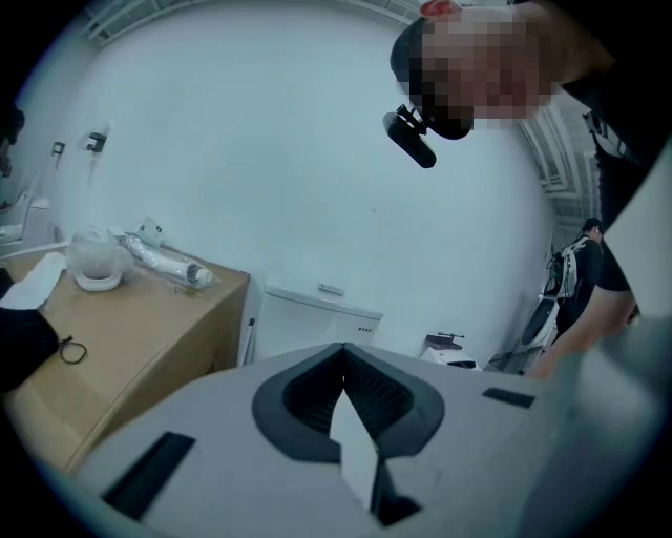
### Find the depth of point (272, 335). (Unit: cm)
Around 41.0 cm.

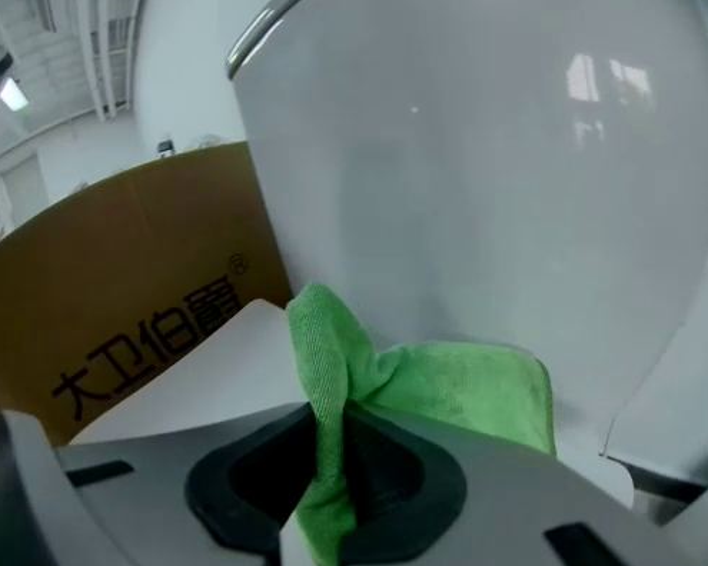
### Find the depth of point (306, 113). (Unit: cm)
Around 13.6 cm.

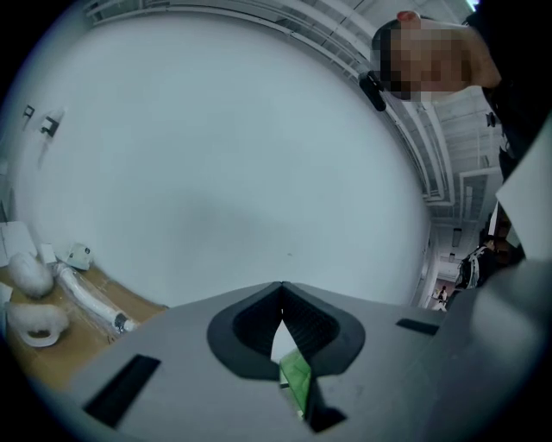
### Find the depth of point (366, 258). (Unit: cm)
Around 78.5 cm.

